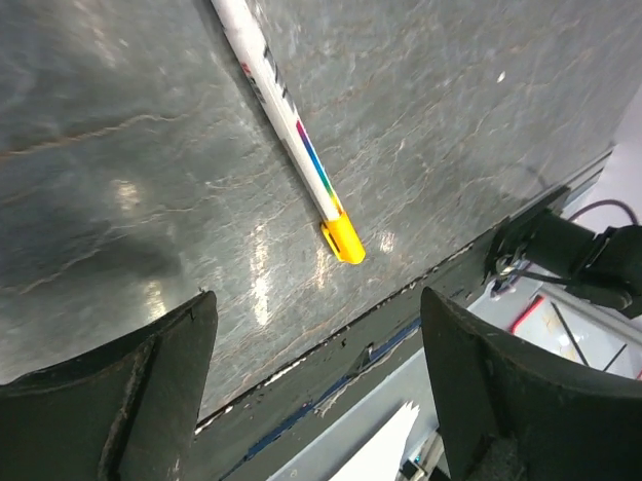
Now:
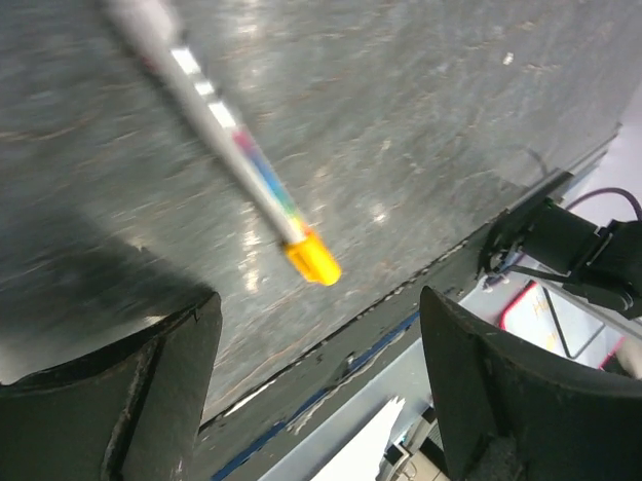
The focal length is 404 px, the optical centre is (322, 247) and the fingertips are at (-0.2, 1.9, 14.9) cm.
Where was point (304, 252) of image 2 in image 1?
[336, 232]
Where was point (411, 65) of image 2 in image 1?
[421, 79]
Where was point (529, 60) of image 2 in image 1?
[520, 78]
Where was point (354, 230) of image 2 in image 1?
[376, 220]
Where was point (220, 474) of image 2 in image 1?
[255, 447]
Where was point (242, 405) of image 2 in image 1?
[279, 378]
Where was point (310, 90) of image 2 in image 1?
[345, 96]
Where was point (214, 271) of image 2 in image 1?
[268, 241]
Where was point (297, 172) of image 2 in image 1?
[332, 161]
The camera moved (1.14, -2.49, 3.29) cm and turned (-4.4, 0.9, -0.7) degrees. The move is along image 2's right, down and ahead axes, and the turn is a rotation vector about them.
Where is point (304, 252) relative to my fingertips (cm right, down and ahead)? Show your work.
Match in image 1: (336, 232)
Lens distortion: small
Corrected for the turn = (336, 232) rotated by (4.4, -0.9, 0.7) degrees = (330, 201)
Parallax in y = 201 - 252 = -51 px
Pixels from centre = 201 - 247 = -46 px
Depth = (focal length · move down - pixels from centre · move ahead) / parallax = (404 · (-2.49) - (-46) · 3.29) / (-51) = (-1005.96 - (-151.34)) / (-51) = -854.62 / (-51) = 16.8 cm
Right of the camera = (x - centre x) · depth / focal length = (304 - 322) · 16.8 / 404 = -0.7 cm
Down from the camera = (y - centre y) · depth / focal length = (252 - 247) · 16.8 / 404 = 0.2 cm
From the fingertips = (right, down, depth) - fingertips = (-0.7, 0.2, 16.8) - (-0.2, 1.9, 14.9) = (-0.5, -1.7, 1.9) cm
Would closing now pinch that exact spot? no
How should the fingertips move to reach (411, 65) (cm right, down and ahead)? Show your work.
Match in image 1: (421, 79)
Lens distortion: small
Corrected for the turn = (421, 79) rotated by (4.4, -0.9, 0.7) degrees = (420, 43)
Parallax in y = 43 - 65 = -22 px
Pixels from centre = 43 - 247 = -204 px
Depth = (focal length · move down - pixels from centre · move ahead) / parallax = (404 · (-2.49) - (-204) · 3.29) / (-22) = (-1005.96 - (-671.16)) / (-22) = -334.8 / (-22) = 15.2 cm
Right of the camera = (x - centre x) · depth / focal length = (411 - 322) · 15.2 / 404 = 3.3 cm
Down from the camera = (y - centre y) · depth / focal length = (65 - 247) · 15.2 / 404 = -6.8 cm
From the fingertips = (right, down, depth) - fingertips = (3.3, -6.8, 15.2) - (-0.2, 1.9, 14.9) = (3.5, -8.7, 0.3) cm
Would closing now pinch that exact spot? no
